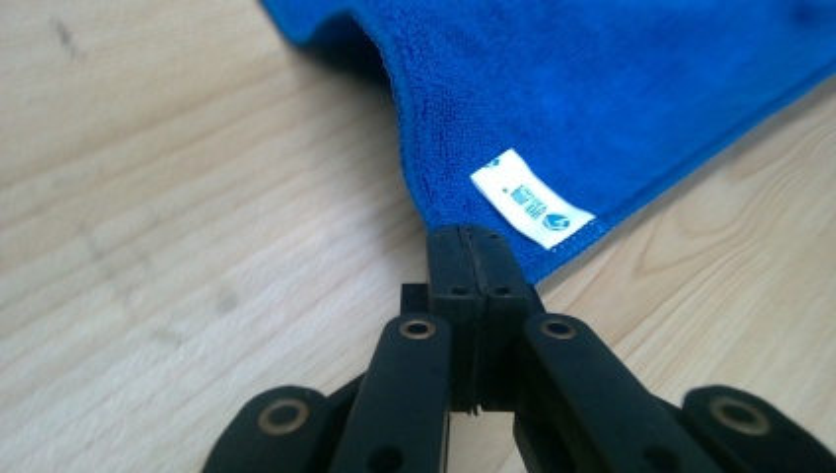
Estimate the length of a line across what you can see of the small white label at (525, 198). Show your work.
Actual size ≈ 3.1 cm
Opposite edges: (486, 166), (570, 235)
Size in pixels = √((570 - 486)² + (235 - 166)²) = 109 px
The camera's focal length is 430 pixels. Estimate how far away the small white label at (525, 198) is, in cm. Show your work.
Distance from the camera = focal length · actual size / size in pixels = 430 · 3.1 / 109 = 12.2 cm
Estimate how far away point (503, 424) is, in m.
0.121
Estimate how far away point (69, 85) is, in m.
0.129
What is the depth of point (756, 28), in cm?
21.7
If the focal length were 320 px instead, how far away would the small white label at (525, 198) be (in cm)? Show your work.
Distance from the camera = focal length · actual size / size in pixels = 320 · 3.1 / 109 = 9.1 cm
